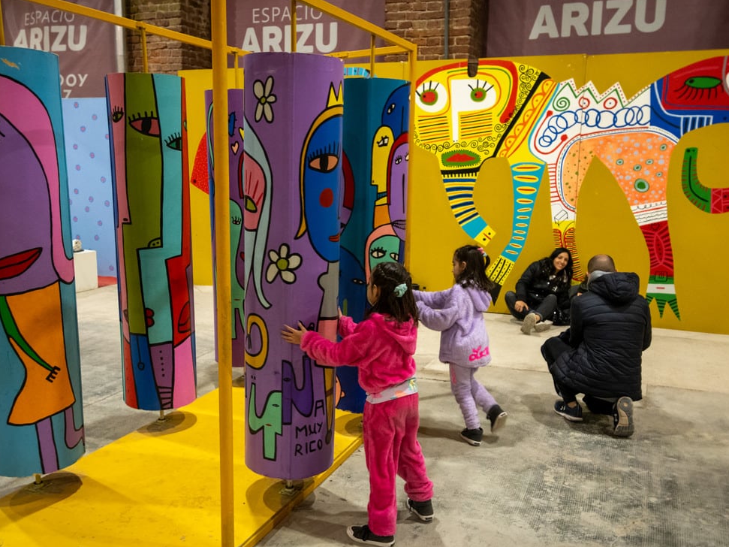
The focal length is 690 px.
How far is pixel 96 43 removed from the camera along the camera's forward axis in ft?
37.4

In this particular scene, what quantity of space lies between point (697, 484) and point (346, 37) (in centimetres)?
813

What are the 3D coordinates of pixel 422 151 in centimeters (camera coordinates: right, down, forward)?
(71, -150, 860)

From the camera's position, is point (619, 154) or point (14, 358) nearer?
point (14, 358)

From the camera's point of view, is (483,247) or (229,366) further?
(483,247)

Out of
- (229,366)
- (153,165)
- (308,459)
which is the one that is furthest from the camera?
(153,165)

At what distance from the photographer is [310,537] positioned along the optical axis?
3502 millimetres

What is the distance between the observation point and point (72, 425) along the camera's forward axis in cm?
370

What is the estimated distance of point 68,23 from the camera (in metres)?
11.6

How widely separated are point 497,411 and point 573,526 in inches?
45.4

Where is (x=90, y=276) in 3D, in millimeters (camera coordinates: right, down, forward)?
(-3783, 46, 9383)

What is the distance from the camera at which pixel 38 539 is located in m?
3.31

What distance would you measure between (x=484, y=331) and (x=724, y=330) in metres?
4.41

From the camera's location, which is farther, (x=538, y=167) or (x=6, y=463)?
(x=538, y=167)

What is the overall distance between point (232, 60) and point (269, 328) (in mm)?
6993

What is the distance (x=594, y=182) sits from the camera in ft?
26.3

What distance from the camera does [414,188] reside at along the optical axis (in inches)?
342

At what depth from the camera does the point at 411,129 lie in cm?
456

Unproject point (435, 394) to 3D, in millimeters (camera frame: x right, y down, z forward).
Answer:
(580, 995, 5743)

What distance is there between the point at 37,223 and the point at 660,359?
18.7 feet

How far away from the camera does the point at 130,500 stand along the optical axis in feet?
12.3

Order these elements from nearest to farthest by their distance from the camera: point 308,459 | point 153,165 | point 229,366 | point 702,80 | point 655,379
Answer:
point 229,366
point 308,459
point 153,165
point 655,379
point 702,80

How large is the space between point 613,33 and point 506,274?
372 cm
